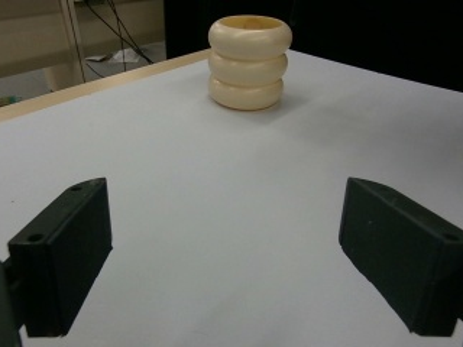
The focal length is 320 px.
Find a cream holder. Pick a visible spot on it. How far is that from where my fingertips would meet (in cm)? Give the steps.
Where the fingertips would meet: pixel (227, 194), depth ≈ 11.4 cm
Cream holder: pixel (251, 39), depth ≈ 35.3 cm
Forward = object depth − fingertip depth = 35.3 − 11.4 = 23.9 cm
Right of the fingertips ≈ 4.7 cm
Down from the fingertips ≈ -15.9 cm
Total distance = √(forward² + right² + down²) = √(23.9² + 4.7² + (-15.9)²) = 29.1 cm
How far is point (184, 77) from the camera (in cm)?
51.0
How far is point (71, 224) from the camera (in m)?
0.074
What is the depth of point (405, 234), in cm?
7.6
